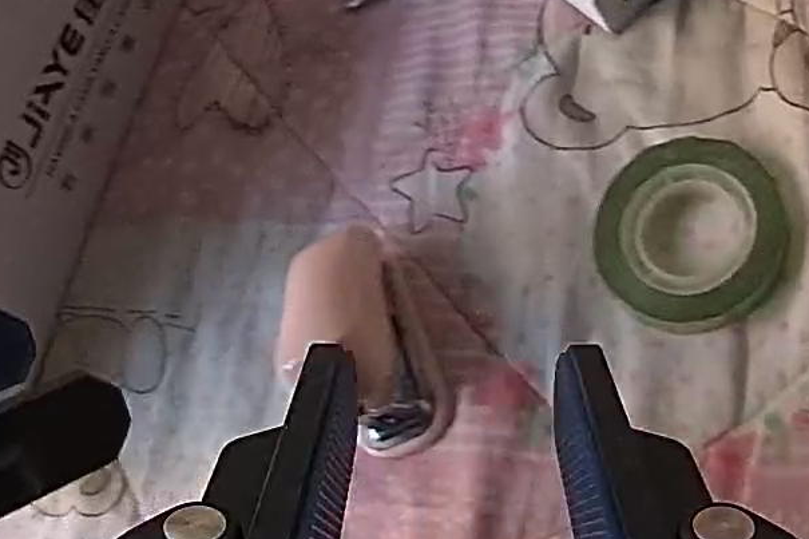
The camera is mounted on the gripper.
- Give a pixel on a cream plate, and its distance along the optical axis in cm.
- cream plate not found
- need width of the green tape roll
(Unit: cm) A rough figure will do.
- 5 cm
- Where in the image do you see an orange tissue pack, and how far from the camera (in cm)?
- can't see any orange tissue pack
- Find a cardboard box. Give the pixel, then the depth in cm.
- <14, 74>, 27 cm
